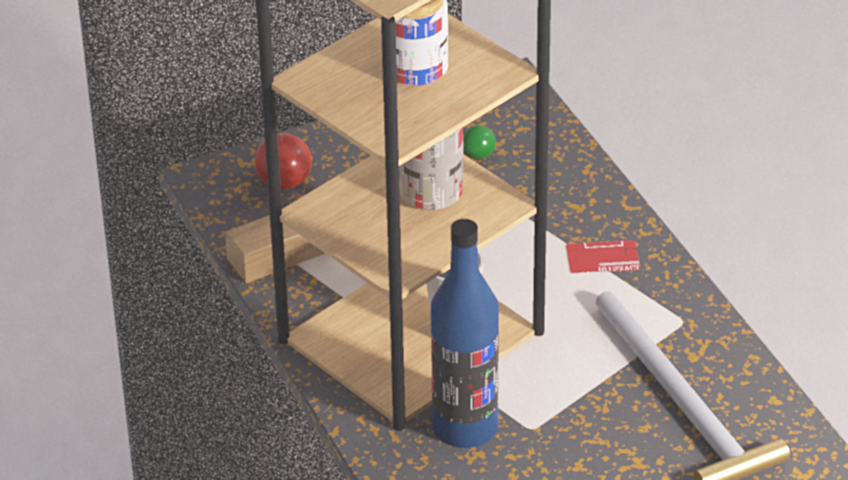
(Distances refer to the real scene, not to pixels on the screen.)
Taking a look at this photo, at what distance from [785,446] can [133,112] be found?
1.105 m

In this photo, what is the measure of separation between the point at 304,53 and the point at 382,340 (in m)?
0.675

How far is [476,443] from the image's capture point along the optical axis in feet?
10.686

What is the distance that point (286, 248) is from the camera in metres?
3.473

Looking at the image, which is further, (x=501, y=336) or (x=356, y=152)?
(x=356, y=152)

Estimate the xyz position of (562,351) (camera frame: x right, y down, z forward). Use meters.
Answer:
(0.164, 0.132, 3.377)

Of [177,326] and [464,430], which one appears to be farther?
[177,326]

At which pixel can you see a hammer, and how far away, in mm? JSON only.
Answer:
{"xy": [692, 403], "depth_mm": 3273}

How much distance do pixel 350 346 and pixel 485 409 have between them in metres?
0.226

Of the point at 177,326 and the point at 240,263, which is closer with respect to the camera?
the point at 240,263

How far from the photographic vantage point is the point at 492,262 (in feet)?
11.475

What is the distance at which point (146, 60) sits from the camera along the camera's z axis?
3818mm

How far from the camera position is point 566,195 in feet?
11.784

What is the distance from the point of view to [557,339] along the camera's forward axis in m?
3.393

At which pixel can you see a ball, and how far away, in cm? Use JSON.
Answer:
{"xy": [479, 141], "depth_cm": 361.9}

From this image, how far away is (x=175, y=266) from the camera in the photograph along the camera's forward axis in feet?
13.351

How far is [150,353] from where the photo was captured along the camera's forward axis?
4.152m

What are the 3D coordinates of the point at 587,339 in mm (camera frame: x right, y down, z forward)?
(194, 118, 3392)

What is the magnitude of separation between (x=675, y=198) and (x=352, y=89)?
197.5cm
